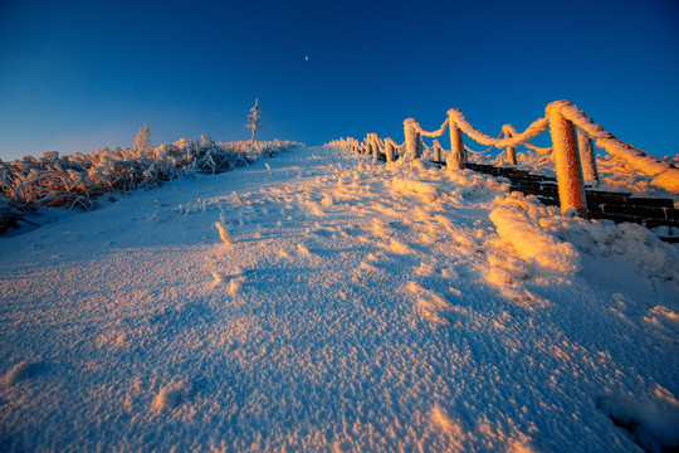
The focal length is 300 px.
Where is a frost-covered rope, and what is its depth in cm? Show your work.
Pixel: (621, 147)
Edges: (552, 102), (678, 185)
Size in the image = √((678 − 552)² + (185 − 102)²) = 151 px
Real size ≈ 91.2 cm
Distance from the camera = focal length × real size / size in the image = 300 × 91.2 / 151 = 181.2 cm
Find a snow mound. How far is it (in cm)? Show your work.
Pixel: (533, 239)
Edges: (497, 206), (574, 273)
Size in the image = √((574 − 497)² + (273 − 206)²) = 102 px
Real size ≈ 61.2 cm
Distance from the camera = focal length × real size / size in the image = 300 × 61.2 / 102 = 180.0 cm
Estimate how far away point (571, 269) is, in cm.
162.9
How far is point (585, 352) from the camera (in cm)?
124.9
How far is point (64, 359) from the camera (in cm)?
125.6
